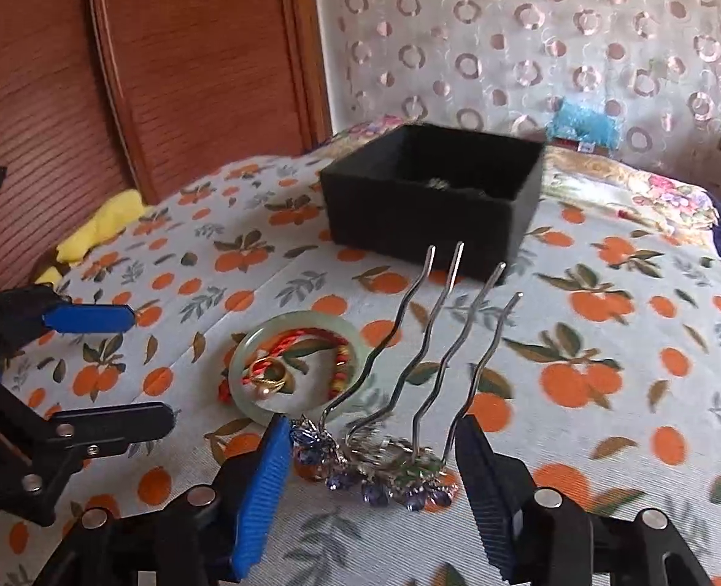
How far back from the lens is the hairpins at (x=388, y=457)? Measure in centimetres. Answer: 13.5 cm
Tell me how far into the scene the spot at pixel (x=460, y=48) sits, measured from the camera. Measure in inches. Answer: 65.9 in
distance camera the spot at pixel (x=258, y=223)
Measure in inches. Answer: 12.6 in
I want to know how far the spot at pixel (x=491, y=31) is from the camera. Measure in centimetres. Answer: 153.1 cm
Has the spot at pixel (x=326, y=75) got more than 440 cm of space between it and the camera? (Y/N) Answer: N
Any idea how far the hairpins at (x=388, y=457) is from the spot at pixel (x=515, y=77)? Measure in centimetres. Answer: 208.6 cm
